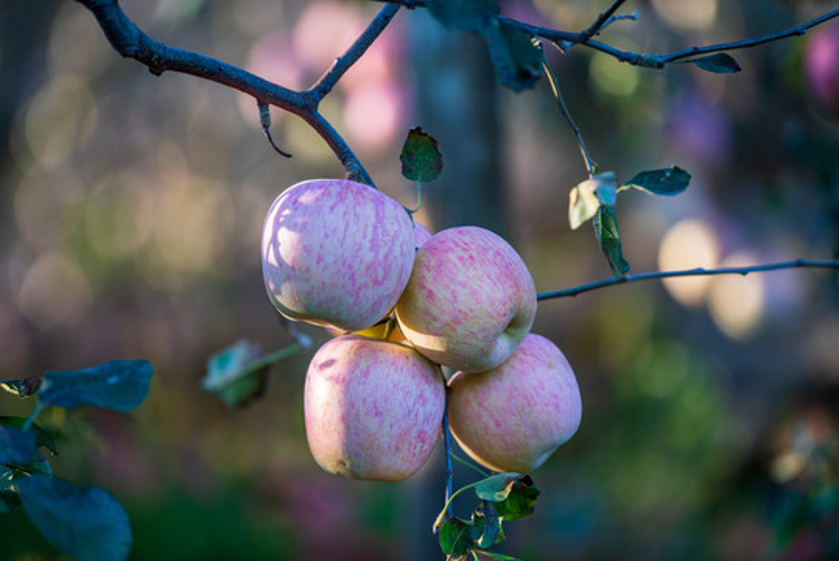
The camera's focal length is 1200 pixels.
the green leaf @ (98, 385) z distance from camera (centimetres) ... 56.3
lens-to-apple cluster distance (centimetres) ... 64.0
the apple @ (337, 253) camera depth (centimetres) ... 59.5
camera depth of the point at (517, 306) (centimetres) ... 63.9
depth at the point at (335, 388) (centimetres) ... 62.9
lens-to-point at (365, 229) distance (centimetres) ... 59.7
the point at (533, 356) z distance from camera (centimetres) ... 66.8
